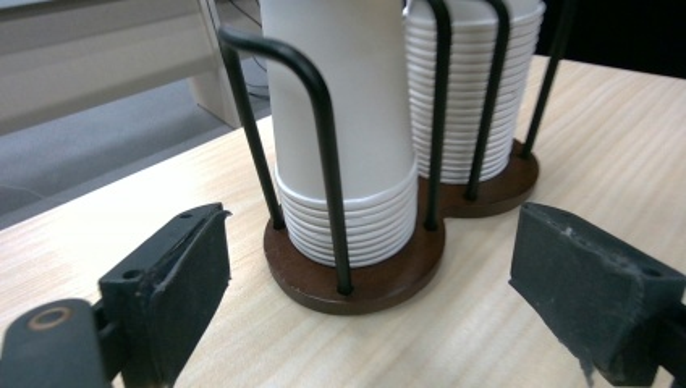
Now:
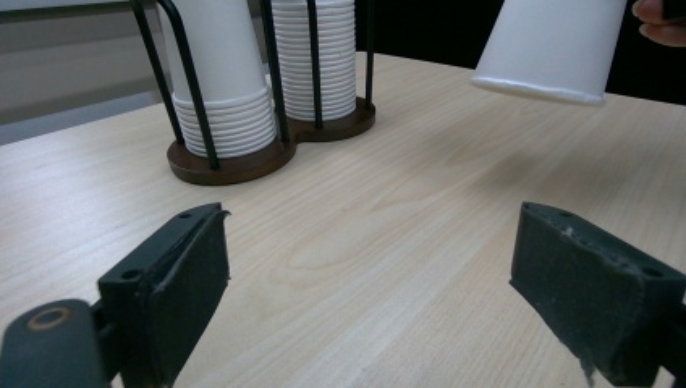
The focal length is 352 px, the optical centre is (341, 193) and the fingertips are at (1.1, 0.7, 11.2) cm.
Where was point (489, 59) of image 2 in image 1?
out of view
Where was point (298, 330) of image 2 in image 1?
out of view
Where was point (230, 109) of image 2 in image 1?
[372, 208]
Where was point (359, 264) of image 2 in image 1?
out of view
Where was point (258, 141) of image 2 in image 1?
[399, 240]
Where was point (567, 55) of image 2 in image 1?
out of view
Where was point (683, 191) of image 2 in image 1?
out of view
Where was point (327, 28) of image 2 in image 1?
[513, 57]
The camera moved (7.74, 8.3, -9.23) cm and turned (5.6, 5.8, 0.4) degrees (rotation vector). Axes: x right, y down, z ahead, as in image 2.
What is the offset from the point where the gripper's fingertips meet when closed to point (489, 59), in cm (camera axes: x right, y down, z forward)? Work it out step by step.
In image 1: out of view, so can't triangulate
Depth by eye ≈ 21.3 cm
Right of the camera = (x − centre x) × depth / focal length = (489 − 341) × 21.3 / 352 = 9.0 cm
Down from the camera = (y − centre y) × depth / focal length = (59 − 193) × 21.3 / 352 = -8.1 cm
From the fingertips = (right, down, depth) − fingertips = (9.0, -8.1, 21.3) − (1.1, 0.7, 11.2) = (7.9, -8.8, 10.1) cm
Between the fingers? no
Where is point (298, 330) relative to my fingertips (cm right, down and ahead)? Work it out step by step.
In image 1: out of view, so can't triangulate
Depth by eye ≈ 15.5 cm
Right of the camera = (x − centre x) × depth / focal length = (298 − 341) × 15.5 / 352 = -1.9 cm
Down from the camera = (y − centre y) × depth / focal length = (330 − 193) × 15.5 / 352 = 6.0 cm
From the fingertips = (right, down, depth) − fingertips = (-1.9, 6.0, 15.5) − (1.1, 0.7, 11.2) = (-3.0, 5.3, 4.3) cm
Between the fingers? no
